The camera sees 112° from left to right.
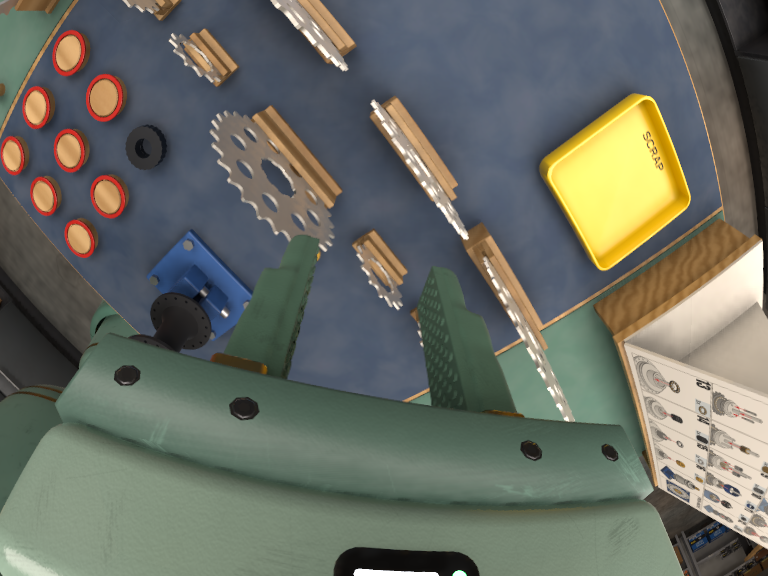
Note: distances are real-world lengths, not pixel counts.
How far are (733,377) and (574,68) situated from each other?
331mm

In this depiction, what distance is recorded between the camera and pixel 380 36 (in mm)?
252

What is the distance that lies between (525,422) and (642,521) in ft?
0.103

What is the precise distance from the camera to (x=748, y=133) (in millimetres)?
992

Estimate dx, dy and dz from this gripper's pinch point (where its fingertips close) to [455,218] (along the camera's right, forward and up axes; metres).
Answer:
(0.047, 0.073, 0.035)

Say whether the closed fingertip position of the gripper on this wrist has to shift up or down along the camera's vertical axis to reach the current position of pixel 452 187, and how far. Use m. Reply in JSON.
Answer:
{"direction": "up", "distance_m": 0.070}

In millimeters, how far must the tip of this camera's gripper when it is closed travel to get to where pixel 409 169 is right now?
152

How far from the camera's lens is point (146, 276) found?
1.135ft

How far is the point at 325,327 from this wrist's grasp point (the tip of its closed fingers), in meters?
0.247

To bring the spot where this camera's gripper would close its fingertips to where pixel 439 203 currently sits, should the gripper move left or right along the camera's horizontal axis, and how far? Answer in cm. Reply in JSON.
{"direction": "right", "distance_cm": 3.3}

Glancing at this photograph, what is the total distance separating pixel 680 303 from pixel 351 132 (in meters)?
0.334

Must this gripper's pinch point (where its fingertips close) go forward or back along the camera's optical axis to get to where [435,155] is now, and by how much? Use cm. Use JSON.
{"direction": "forward", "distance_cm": 12.1}

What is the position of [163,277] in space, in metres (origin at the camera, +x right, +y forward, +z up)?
(-0.218, 0.346, 0.010)

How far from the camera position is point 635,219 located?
0.327 metres

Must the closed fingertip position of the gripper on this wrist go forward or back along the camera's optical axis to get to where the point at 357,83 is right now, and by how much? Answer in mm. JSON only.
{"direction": "forward", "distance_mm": 118}

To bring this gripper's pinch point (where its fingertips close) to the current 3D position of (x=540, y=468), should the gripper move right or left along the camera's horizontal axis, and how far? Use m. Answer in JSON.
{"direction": "right", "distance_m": 0.033}

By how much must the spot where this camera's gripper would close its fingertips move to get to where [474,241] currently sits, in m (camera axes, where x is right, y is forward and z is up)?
(0.080, 0.164, 0.033)

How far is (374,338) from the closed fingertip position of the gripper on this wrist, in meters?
0.251

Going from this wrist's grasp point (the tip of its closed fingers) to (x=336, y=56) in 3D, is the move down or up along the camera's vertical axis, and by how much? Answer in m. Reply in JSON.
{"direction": "up", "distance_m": 0.113}

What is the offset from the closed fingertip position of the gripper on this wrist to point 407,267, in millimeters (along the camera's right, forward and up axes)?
(27, 203, 13)
